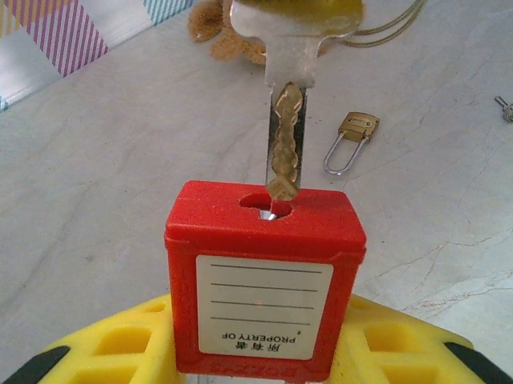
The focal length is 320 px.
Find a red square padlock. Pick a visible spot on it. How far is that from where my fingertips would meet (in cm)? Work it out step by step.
Where the fingertips would meet: at (254, 311), depth ≈ 9.3 cm
Red square padlock: at (260, 287), depth ≈ 6.3 cm
Ahead = object depth − fingertip depth = 6.3 − 9.3 = -3.0 cm
Right of the fingertips ≈ 0.1 cm
Down from the fingertips ≈ -1.6 cm
Total distance = √(ahead² + right² + down²) = √((-3.0)² + 0.1² + (-1.6)²) = 3.4 cm
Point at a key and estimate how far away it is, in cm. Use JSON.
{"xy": [292, 28], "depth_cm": 5.7}
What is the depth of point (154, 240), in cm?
27.3
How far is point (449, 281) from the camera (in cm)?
20.4
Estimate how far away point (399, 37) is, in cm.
37.0
